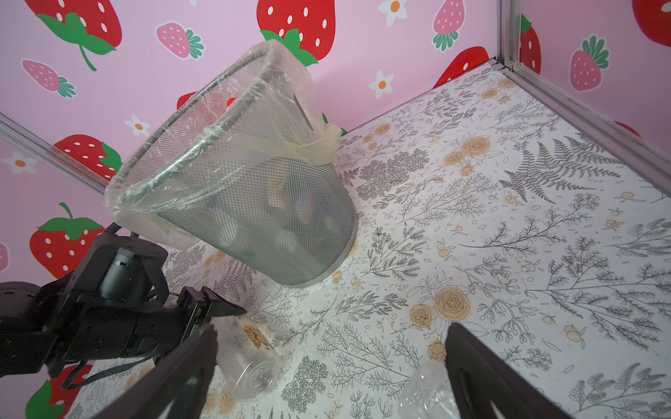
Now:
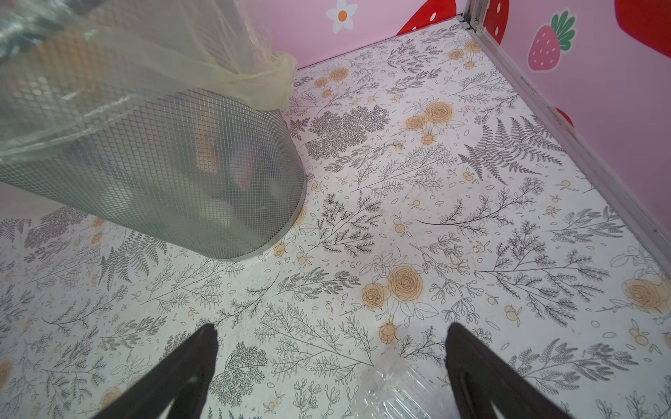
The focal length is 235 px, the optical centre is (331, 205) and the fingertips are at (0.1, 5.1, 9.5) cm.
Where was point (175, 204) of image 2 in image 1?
[261, 234]
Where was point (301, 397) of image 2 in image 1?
[357, 408]
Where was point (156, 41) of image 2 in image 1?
[256, 135]
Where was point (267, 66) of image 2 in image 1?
[319, 136]
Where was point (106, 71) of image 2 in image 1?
[232, 155]
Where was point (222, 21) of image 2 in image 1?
[290, 117]
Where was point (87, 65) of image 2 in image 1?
[225, 153]
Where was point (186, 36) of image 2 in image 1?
[271, 129]
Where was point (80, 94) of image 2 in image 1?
[220, 169]
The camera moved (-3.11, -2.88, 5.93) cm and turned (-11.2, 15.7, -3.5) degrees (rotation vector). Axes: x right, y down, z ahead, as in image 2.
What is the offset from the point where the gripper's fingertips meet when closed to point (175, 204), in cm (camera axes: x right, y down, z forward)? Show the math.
In image 1: (261, 234)
Lens distortion: small, but non-square pixels can throw off triangulation
Depth by eye: about 20.6 cm
Right of the camera = (x - centre x) * depth / focal length = (175 - 331) * 20.6 / 235 = -13.7 cm
Down from the camera = (y - centre y) * depth / focal length = (204 - 205) * 20.6 / 235 = -0.1 cm
From the fingertips = (right, down, depth) - fingertips = (-13.7, -0.1, 20.6) - (0.1, 5.1, 9.5) = (-13.8, -5.2, 11.1) cm
Between the fingers? no
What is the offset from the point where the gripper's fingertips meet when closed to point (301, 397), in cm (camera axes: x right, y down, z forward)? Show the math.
In image 1: (357, 408)
Lens distortion: small
Without the rotation = (357, 408) rotated by (11.2, -15.7, 3.5) degrees = (283, 340)
Shift in y = 340 - 397 = -57 px
Pixels from centre = 340 - 205 = 135 px
Depth = (focal length * move down - pixels from centre * move ahead) / shift = (235 * (-2.88) - 135 * 5.93) / (-57) = (-676.8 - 800.55) / (-57) = -1477.35 / (-57) = 25.9 cm
Right of the camera: about -3.3 cm
Down from the camera: about 19.7 cm
From the fingertips = (right, down, depth) - fingertips = (-3.3, 19.7, 25.9) - (0.1, 5.1, 9.5) = (-3.4, 14.6, 16.4) cm
Between the fingers? no
